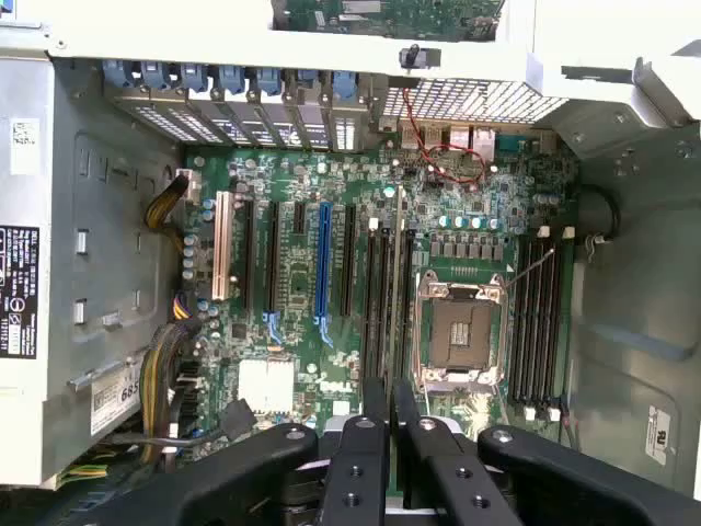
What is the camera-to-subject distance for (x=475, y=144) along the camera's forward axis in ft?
1.05

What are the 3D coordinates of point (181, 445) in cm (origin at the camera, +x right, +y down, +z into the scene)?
(-10.8, 11.4, 27.6)

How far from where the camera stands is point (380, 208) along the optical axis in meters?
0.35

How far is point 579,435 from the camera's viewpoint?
13.60 inches

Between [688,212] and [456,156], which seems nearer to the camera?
[688,212]

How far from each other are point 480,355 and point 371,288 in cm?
10.6

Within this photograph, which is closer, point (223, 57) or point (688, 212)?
point (223, 57)

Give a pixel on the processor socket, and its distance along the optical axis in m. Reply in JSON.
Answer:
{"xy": [462, 329], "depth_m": 0.356}

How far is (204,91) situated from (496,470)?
0.23 meters

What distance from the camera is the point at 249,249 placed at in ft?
1.12

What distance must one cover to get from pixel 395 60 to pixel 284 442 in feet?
0.57

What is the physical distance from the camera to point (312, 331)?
0.35 m

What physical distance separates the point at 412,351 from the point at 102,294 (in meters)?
0.23

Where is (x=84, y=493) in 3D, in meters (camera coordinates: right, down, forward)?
(-0.175, 0.149, 0.282)

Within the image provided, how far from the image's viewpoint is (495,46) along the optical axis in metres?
0.20

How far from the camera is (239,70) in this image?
225mm

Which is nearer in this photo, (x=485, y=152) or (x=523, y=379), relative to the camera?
(x=485, y=152)

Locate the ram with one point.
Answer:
(398, 285)

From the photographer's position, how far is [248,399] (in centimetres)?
35.2
